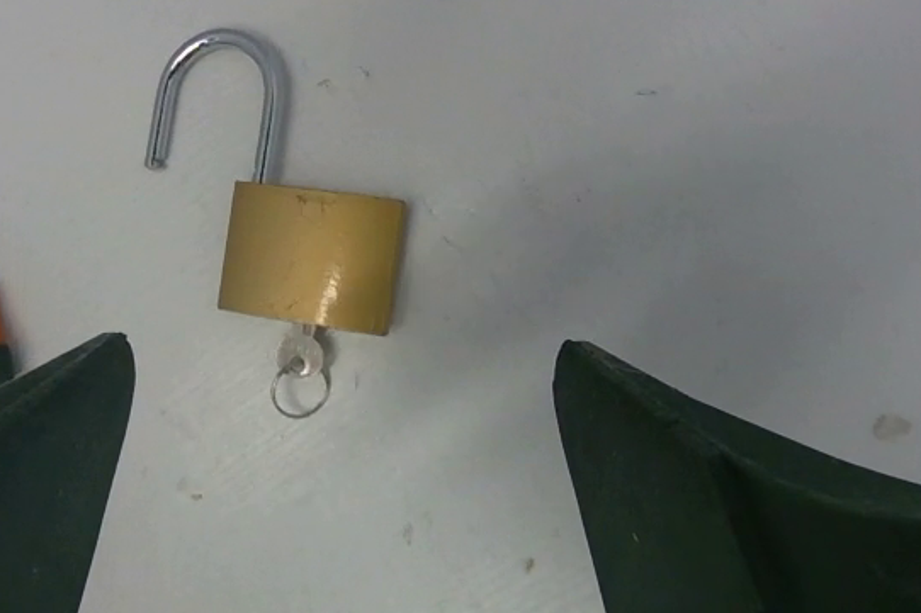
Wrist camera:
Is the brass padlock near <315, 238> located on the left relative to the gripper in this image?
yes
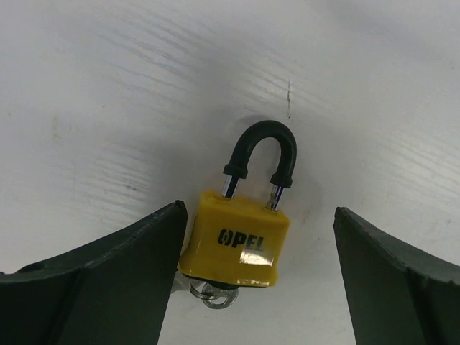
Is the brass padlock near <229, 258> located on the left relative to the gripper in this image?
yes
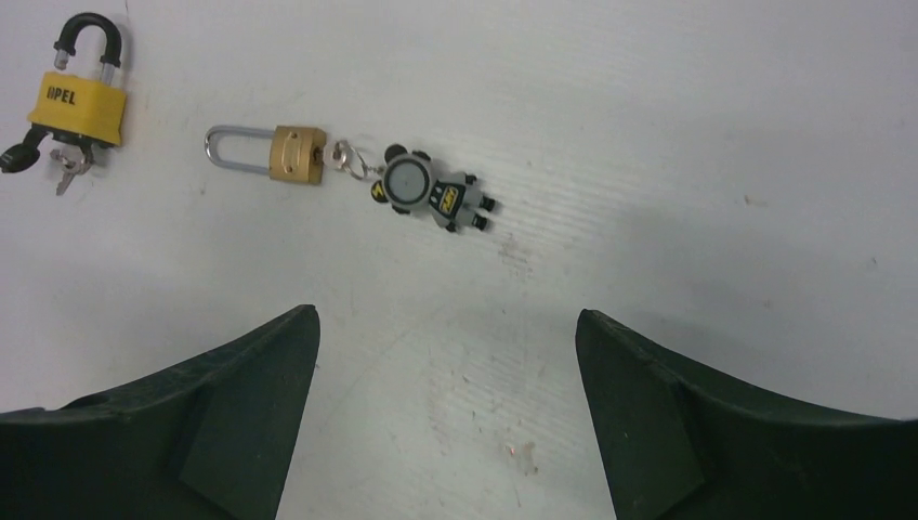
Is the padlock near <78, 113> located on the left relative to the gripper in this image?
yes
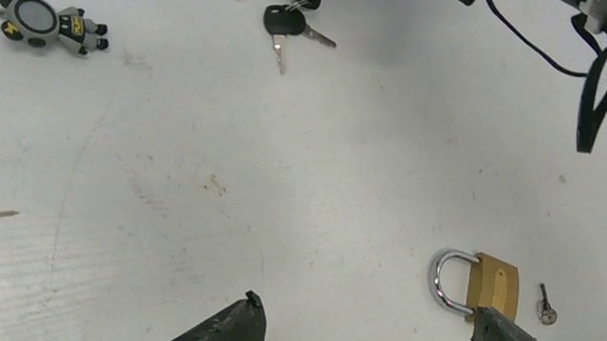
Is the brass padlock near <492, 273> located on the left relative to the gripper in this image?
no
